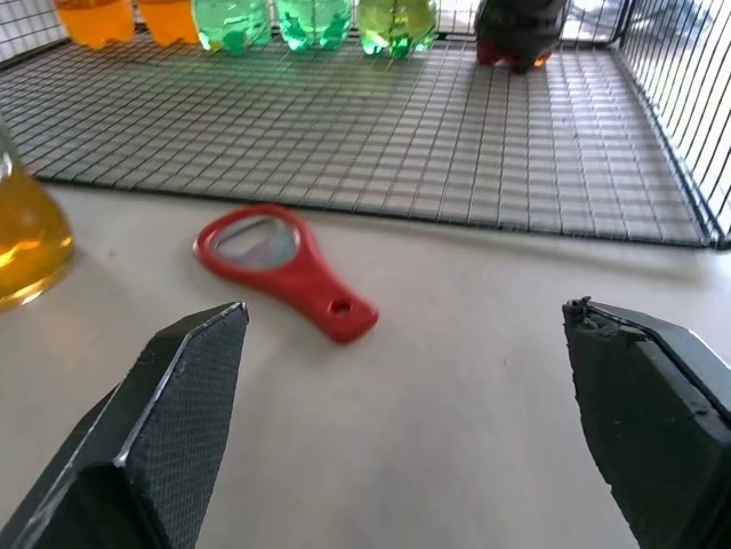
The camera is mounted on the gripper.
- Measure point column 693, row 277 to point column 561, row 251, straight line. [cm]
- 4.5 centimetres.
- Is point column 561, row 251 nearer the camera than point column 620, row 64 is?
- Yes.
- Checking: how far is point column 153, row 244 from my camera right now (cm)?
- 19.4 centimetres.
